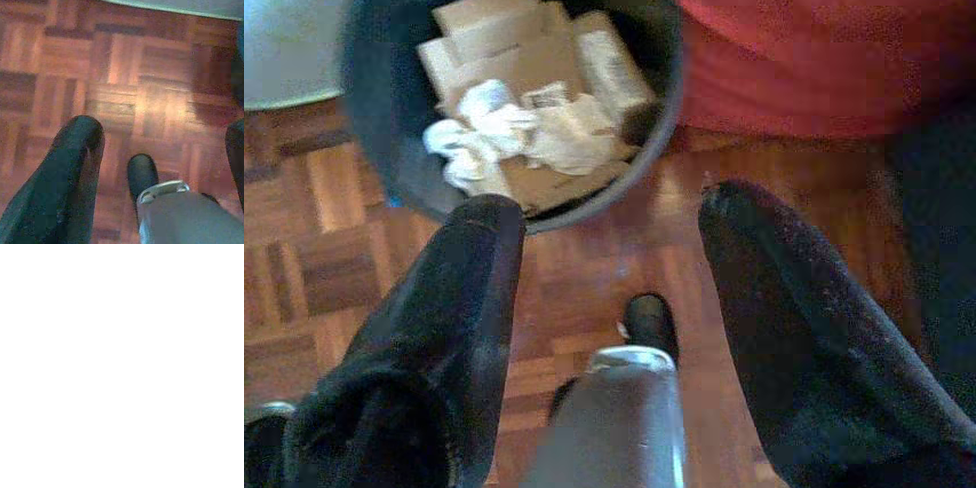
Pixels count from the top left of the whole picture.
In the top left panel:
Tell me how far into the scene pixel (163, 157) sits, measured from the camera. Maybe 64.2 centimetres.
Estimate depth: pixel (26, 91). Depth: 67.1 centimetres.
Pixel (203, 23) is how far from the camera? Roughly 64.9 centimetres.
